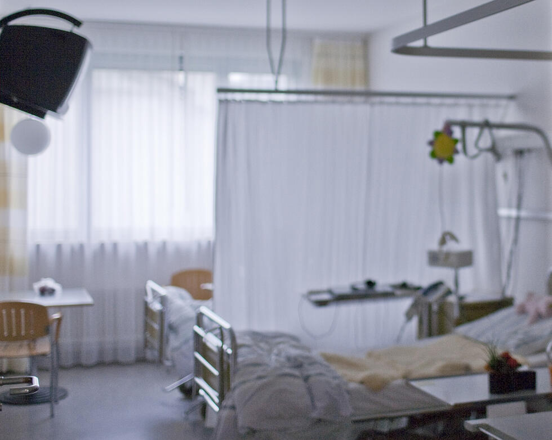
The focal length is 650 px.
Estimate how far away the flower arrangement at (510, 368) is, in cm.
286.3
